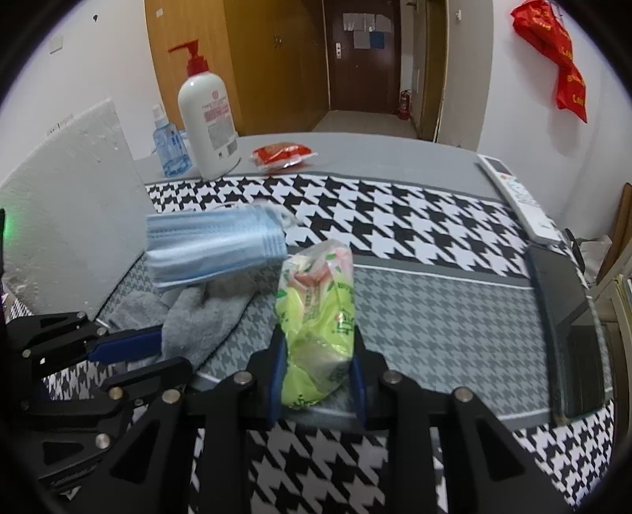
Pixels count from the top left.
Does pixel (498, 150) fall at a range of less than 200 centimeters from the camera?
Yes.
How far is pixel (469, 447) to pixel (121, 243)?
27.7 centimeters.
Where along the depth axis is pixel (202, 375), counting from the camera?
12.9 centimeters.
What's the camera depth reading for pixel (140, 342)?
11.4 centimeters.
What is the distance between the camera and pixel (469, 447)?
4.2 centimeters.
